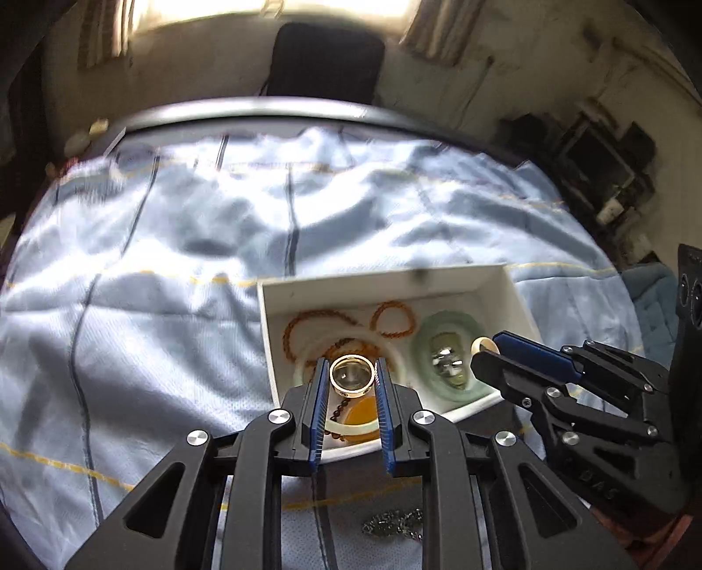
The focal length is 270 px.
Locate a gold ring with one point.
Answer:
[352, 373]

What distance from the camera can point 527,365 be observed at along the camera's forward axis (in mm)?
131

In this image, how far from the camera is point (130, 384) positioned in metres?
0.112

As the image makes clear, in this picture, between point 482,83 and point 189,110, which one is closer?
point 189,110

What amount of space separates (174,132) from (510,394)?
465mm

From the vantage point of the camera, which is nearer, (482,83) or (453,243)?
(453,243)

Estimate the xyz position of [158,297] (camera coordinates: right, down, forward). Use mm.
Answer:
(-131, -1, 149)

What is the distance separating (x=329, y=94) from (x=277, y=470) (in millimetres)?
1148

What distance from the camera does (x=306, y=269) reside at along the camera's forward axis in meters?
0.200

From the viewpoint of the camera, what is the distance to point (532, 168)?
1.419 ft

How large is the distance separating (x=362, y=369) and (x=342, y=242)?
122mm

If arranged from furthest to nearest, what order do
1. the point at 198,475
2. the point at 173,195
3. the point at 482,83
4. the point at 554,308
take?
the point at 482,83
the point at 554,308
the point at 173,195
the point at 198,475

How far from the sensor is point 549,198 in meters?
0.423

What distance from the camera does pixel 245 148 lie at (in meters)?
0.273

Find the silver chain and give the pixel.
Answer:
(395, 523)

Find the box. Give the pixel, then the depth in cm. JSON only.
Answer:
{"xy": [518, 298], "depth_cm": 18.2}

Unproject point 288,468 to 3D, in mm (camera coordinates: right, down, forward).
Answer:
(-19, 50, 67)

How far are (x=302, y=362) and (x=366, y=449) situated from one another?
0.072 meters

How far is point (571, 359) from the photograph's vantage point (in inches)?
4.41

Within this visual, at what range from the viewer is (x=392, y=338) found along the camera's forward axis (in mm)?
187
